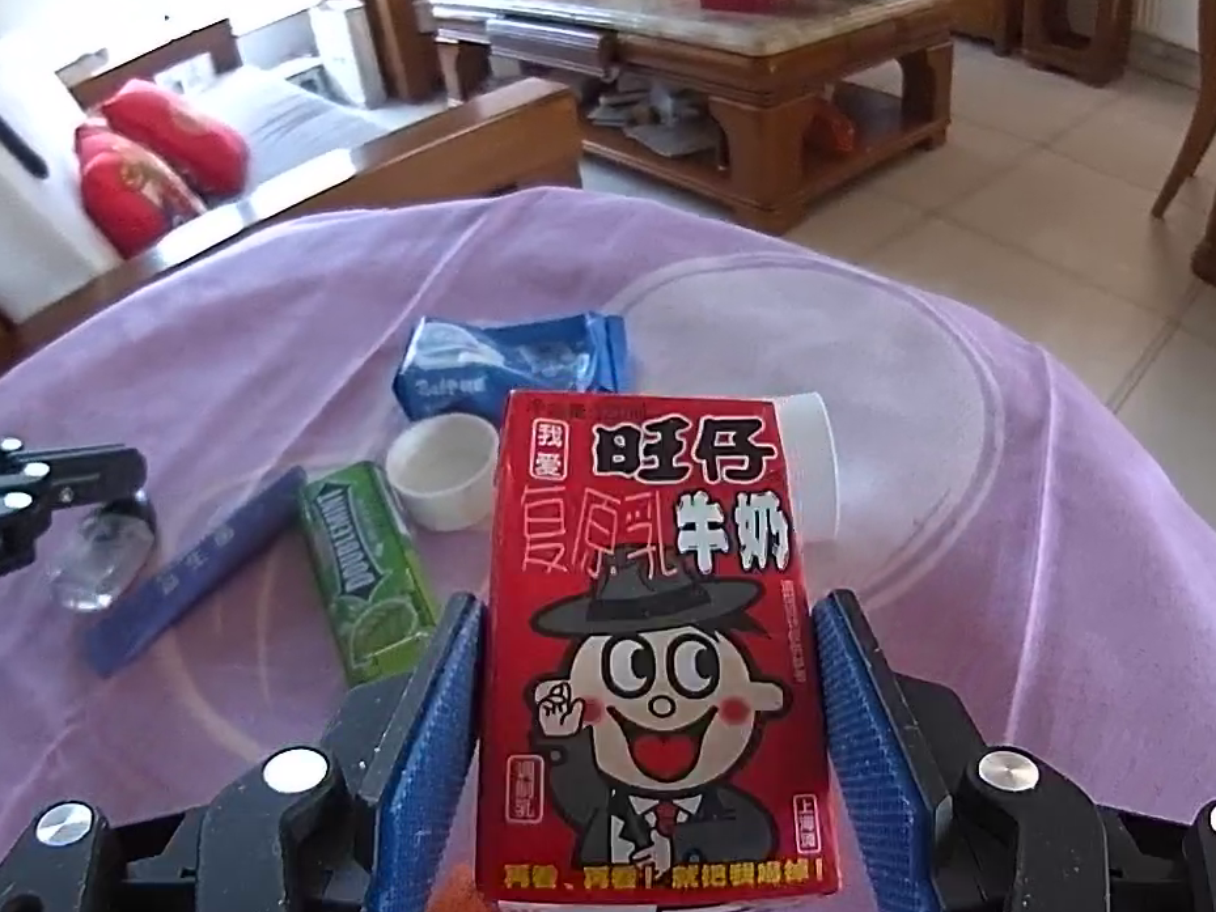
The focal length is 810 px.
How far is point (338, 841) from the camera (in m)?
0.073
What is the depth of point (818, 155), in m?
1.752
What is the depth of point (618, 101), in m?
2.030
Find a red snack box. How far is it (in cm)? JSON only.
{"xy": [653, 773], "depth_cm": 10.2}
